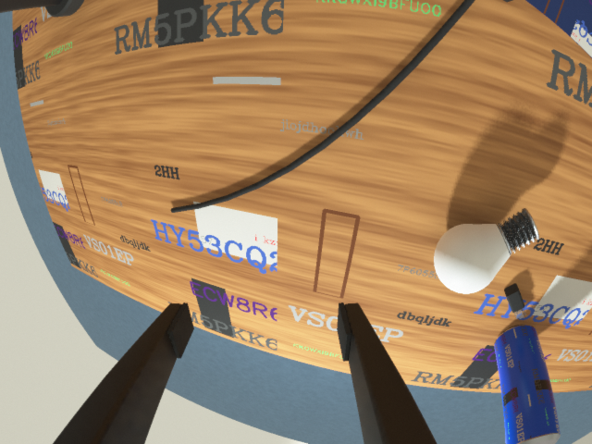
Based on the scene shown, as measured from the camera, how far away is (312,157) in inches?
8.27

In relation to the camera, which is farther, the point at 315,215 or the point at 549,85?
the point at 315,215

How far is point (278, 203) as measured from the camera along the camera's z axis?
0.788ft

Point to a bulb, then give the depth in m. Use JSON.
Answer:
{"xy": [480, 251], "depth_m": 0.160}

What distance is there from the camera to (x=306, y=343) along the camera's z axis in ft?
1.094

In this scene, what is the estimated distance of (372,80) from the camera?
16.8cm

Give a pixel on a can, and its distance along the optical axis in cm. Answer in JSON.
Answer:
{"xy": [525, 388], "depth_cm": 16.6}

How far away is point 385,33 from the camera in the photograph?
149 mm

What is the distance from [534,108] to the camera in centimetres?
13.7

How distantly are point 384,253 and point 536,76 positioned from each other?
187 mm

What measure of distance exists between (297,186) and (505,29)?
0.197 metres

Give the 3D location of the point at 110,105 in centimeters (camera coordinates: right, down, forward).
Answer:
(-19.4, -12.2, 23.9)

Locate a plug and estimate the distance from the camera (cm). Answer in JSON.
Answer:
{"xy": [515, 301], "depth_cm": 20.3}

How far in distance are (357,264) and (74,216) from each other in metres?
0.435

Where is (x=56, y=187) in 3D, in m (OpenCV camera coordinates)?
(-0.389, -0.056, 0.349)

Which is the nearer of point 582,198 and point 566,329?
point 582,198

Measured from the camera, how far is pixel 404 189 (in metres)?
0.200

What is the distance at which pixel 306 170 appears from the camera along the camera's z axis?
217mm

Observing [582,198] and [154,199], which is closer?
[582,198]

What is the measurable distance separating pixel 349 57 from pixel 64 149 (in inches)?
15.02
